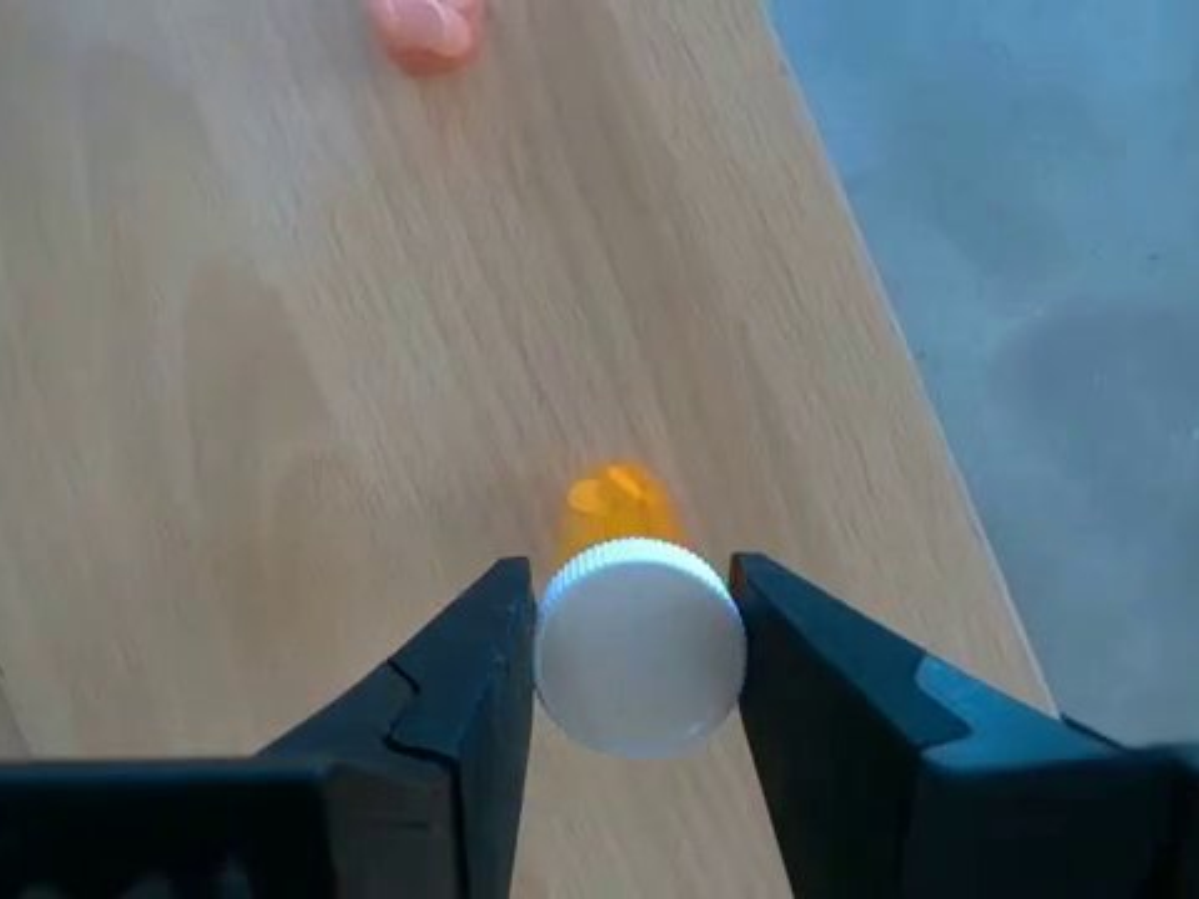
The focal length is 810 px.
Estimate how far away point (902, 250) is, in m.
1.192
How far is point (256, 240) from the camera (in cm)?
15.9
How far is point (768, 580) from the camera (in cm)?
9.6
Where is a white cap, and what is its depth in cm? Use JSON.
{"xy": [638, 625], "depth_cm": 9.6}
